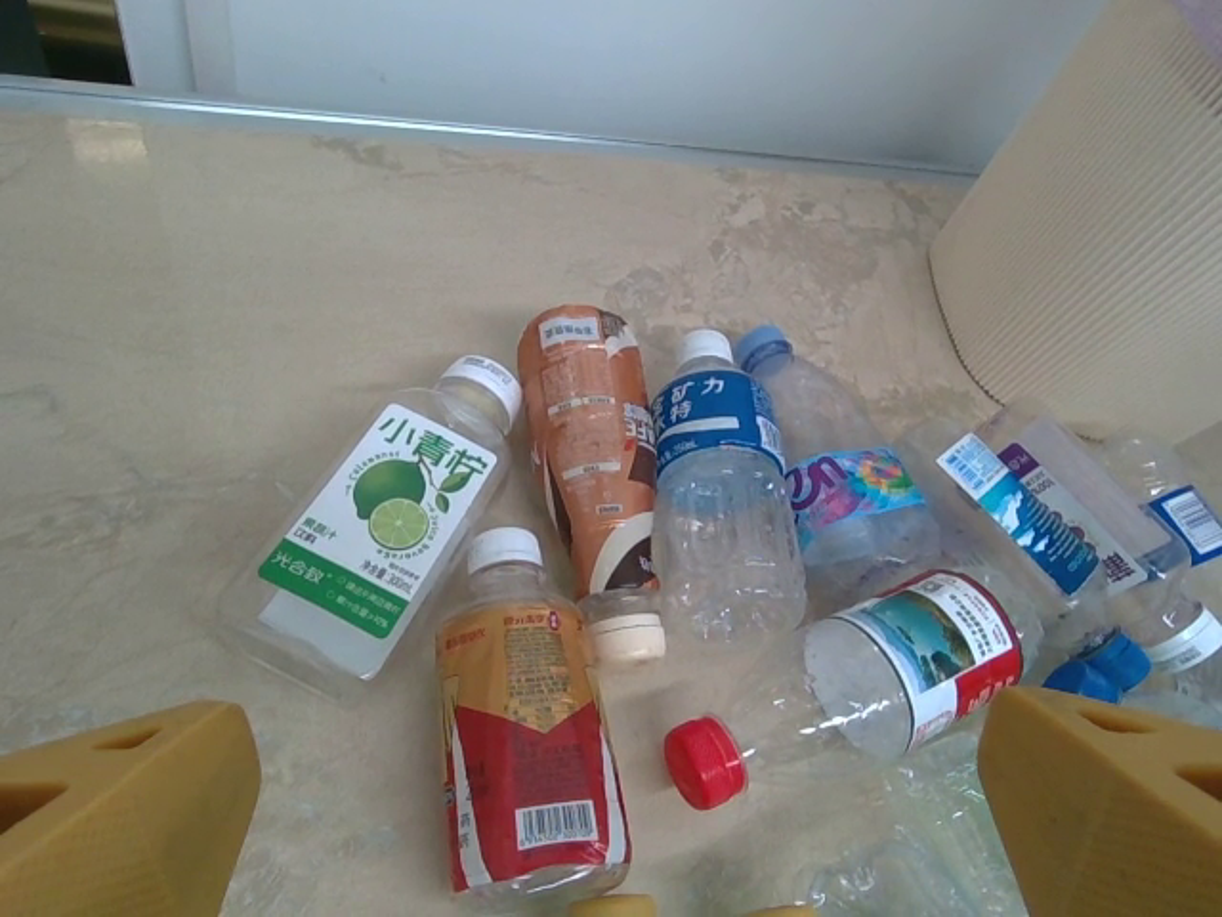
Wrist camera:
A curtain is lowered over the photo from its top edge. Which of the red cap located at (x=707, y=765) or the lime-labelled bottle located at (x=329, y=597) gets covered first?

the lime-labelled bottle

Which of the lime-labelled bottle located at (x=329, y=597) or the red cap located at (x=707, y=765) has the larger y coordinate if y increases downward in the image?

the red cap

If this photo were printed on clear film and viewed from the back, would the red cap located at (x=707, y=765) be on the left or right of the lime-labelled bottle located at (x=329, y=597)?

left

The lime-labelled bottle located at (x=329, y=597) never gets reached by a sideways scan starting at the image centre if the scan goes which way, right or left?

right

